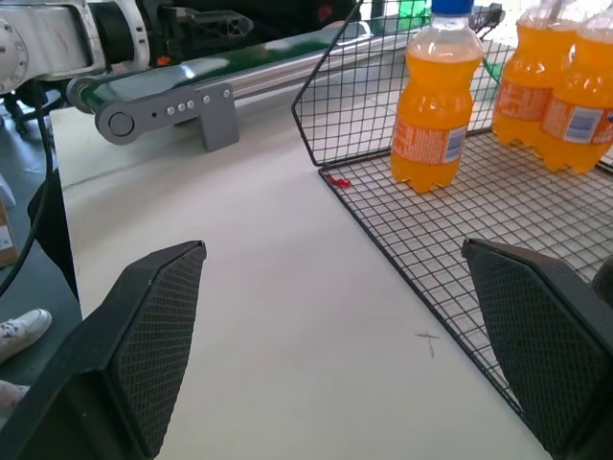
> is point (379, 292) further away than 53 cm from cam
nope
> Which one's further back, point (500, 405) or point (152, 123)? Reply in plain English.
Point (152, 123) is further away.
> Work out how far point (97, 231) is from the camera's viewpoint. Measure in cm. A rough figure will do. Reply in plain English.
32 cm or so.
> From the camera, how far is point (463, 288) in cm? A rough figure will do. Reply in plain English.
25 cm or so.
